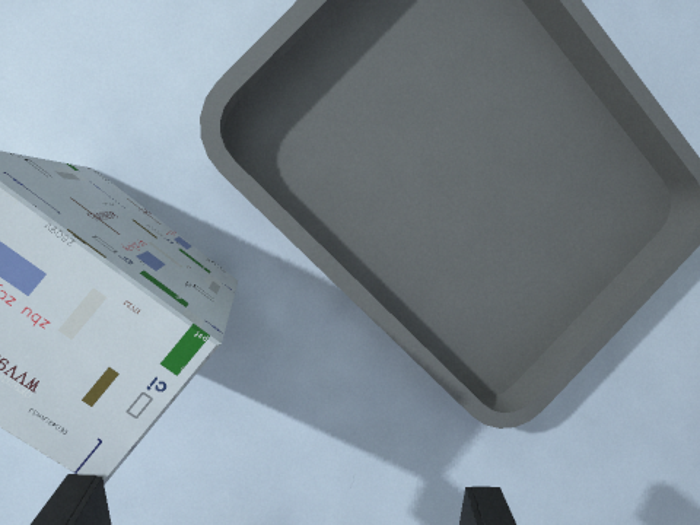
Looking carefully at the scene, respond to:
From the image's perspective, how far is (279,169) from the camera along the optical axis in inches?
7.38

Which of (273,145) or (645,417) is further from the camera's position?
(645,417)

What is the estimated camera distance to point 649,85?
215 millimetres

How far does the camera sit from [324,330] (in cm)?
20.2

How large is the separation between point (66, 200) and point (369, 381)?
0.451 feet

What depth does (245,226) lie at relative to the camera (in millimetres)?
191

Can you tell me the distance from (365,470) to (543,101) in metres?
0.18

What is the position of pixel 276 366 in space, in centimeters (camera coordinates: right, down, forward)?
(-3.1, 4.4, 20.0)

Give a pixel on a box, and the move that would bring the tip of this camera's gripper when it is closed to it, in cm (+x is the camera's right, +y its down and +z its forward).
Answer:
[44, 301], offset (-4.9, -4.9, -1.0)

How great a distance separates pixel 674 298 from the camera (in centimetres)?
23.2

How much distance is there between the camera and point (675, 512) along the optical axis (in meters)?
0.25

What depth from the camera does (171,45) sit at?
17.8 centimetres

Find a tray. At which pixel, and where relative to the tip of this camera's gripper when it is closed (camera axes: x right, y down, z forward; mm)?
(465,180), offset (63, -92, 92)

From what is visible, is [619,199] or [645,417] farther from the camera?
[645,417]

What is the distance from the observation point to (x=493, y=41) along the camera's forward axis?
197mm

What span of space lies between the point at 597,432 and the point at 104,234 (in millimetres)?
230

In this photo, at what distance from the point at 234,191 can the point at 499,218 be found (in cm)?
11.1

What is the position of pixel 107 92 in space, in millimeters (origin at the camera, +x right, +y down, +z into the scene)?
(-90, -62, 176)
